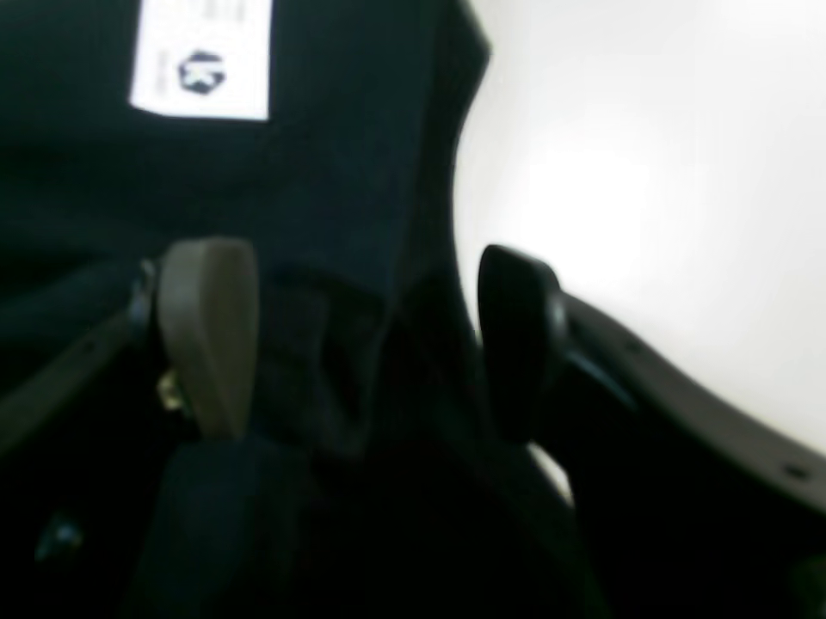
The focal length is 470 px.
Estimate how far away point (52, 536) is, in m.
0.059
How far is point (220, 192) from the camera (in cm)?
12.1
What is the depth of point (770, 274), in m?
0.139
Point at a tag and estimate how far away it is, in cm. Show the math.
Location: (202, 45)
Edges: (135, 55), (268, 60)
Size in the image = √((268 − 135)² + (60 − 55)²) = 133 px
Actual size ≈ 3.5 cm
Distance = focal length × actual size / size in the image = 470 × 3.5 / 133 = 12.4 cm
